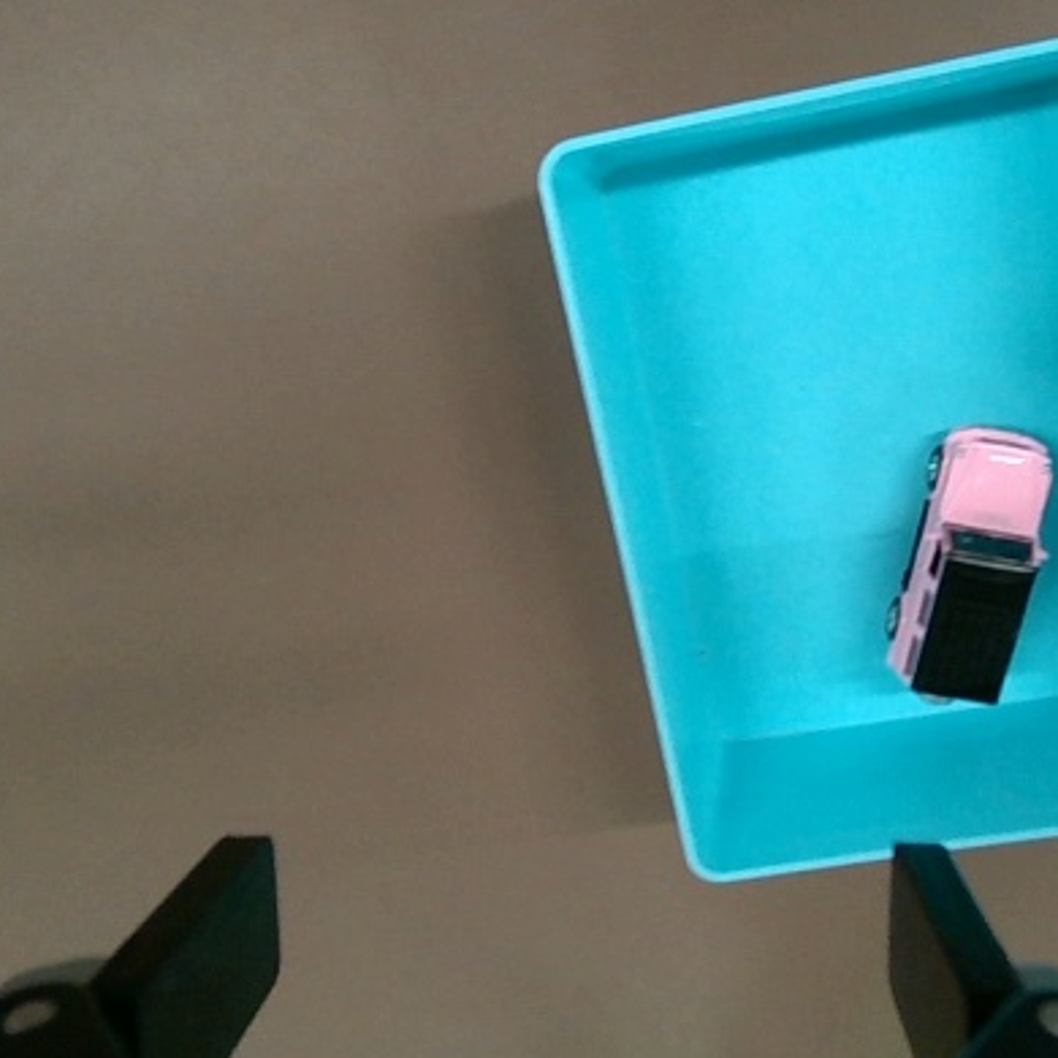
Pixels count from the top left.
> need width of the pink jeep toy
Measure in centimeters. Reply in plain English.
5.3 cm
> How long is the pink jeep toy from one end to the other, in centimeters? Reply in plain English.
Around 12.7 cm long.
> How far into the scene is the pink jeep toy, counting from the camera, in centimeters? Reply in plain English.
Approximately 47.4 cm.
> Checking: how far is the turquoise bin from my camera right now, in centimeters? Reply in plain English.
The turquoise bin sits about 48.6 cm away.
